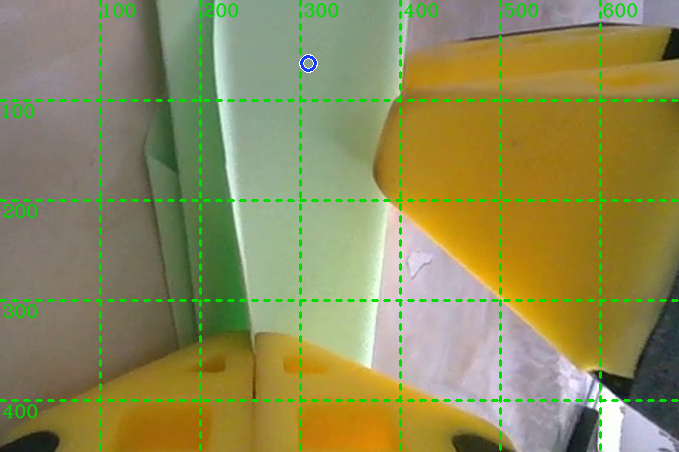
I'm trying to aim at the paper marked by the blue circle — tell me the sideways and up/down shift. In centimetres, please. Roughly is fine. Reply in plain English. I'd say 1 centimeter to the right and 4 centimeters up.
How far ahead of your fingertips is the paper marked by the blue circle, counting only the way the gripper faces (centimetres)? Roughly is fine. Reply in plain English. 2 centimeters from the fingertips.
